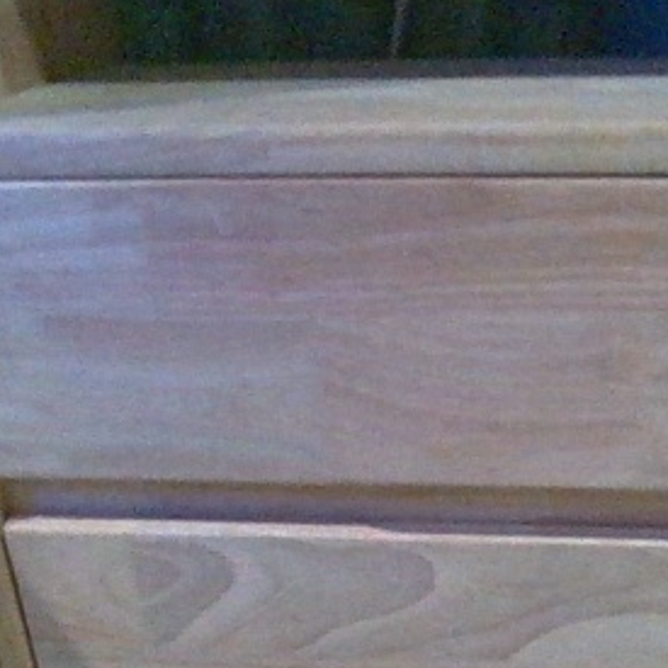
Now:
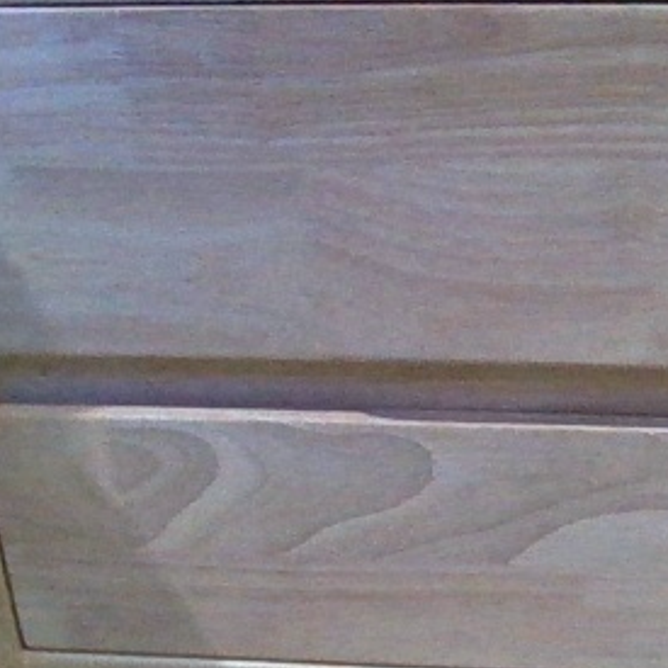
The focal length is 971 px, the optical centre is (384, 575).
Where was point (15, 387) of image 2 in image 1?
[45, 506]
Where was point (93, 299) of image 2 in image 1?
[116, 431]
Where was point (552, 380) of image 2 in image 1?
[545, 499]
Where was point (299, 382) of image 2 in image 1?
[309, 501]
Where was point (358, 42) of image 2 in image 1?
[361, 211]
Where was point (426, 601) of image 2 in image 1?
out of view
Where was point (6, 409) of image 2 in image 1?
[35, 524]
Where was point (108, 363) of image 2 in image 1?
[130, 483]
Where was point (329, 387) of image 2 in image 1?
[337, 505]
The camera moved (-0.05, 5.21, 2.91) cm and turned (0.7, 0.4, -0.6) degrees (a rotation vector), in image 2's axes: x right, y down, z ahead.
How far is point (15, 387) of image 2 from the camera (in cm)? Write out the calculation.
In image 1: (45, 506)
Lens distortion: small
With the camera's turn undone = (45, 506) rotated by (-0.7, -0.4, 0.6) degrees = (38, 514)
Parallax in y = 514 - 387 = 127 px
Pixels from centre = 514 - 575 = -61 px
Depth = (focal length · move down - pixels from centre · move ahead) / parallax = (971 · 5.21 - (-61) · 2.91) / 127 = (5058.91 - (-177.51)) / 127 = 5236.42 / 127 = 41.2 cm
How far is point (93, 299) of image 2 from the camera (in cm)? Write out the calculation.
In image 1: (116, 431)
Lens distortion: small
With the camera's turn undone = (116, 431) rotated by (-0.7, -0.4, 0.6) degrees = (111, 440)
Parallax in y = 440 - 299 = 141 px
Pixels from centre = 440 - 575 = -135 px
Depth = (focal length · move down - pixels from centre · move ahead) / parallax = (971 · 5.21 - (-135) · 2.91) / 141 = (5058.91 - (-392.85)) / 141 = 5451.76 / 141 = 38.7 cm
